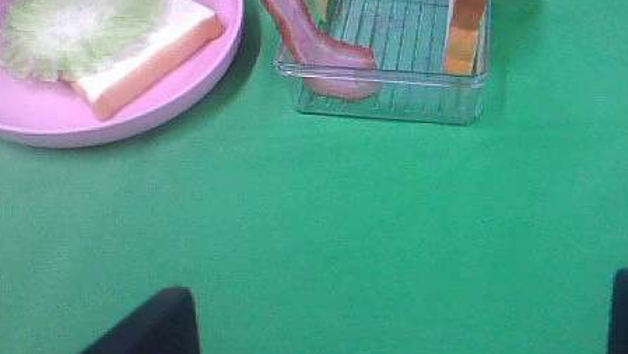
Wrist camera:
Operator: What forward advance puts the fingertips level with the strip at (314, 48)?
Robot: 348 millimetres
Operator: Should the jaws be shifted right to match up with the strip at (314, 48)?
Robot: no
